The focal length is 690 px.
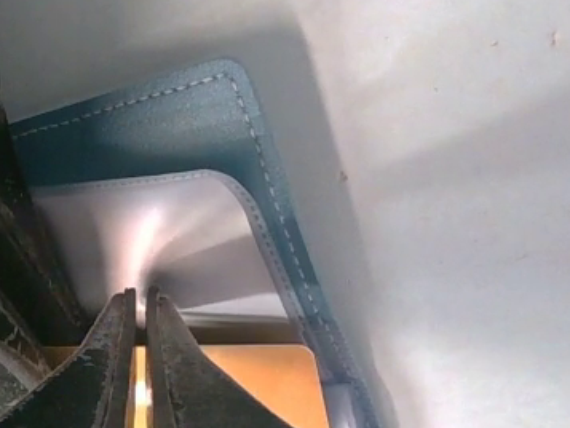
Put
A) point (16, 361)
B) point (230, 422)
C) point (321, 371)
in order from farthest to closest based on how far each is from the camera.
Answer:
point (321, 371) → point (16, 361) → point (230, 422)

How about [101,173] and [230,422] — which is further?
[101,173]

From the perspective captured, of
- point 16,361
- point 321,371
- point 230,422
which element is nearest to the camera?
point 230,422

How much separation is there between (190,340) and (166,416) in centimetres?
3.0

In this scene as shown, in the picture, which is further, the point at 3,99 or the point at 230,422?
the point at 3,99

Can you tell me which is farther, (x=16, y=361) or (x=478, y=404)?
(x=478, y=404)

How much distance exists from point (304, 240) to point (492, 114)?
0.138ft

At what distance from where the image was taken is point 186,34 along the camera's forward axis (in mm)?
136

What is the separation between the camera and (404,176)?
0.14 metres

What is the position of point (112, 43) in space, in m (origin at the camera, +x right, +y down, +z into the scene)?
(-0.036, -0.035, 0.139)

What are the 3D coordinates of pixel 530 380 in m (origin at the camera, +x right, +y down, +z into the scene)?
(0.048, 0.034, 0.151)

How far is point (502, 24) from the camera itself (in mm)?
125

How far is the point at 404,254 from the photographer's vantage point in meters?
0.14

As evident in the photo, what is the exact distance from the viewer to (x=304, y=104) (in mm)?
137

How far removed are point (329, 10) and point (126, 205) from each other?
58 millimetres

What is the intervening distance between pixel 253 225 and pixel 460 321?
0.152 feet

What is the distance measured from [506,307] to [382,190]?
0.110 ft

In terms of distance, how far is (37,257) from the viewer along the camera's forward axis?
5.57 inches

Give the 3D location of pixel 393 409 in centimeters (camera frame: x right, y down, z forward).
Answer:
(2.3, 4.4, 16.1)

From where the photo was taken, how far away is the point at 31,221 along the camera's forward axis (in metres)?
0.14

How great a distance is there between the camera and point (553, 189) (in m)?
0.13

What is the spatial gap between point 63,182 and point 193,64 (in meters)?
0.04

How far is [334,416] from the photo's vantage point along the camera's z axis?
0.513 ft
